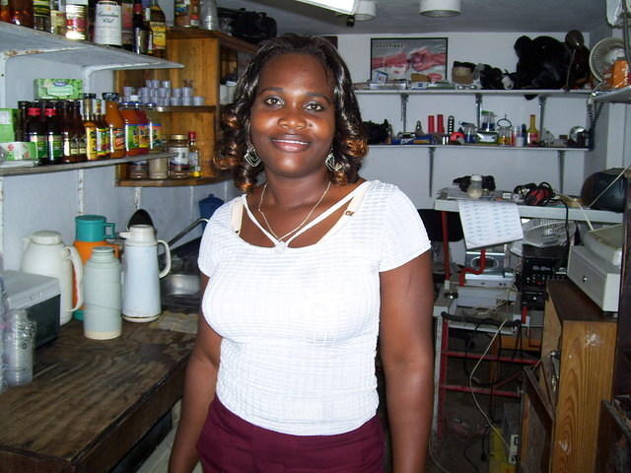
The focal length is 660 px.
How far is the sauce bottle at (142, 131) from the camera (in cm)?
243.3
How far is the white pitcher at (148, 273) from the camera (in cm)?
209.3
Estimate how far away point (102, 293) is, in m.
1.843
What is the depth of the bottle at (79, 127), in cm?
199.2
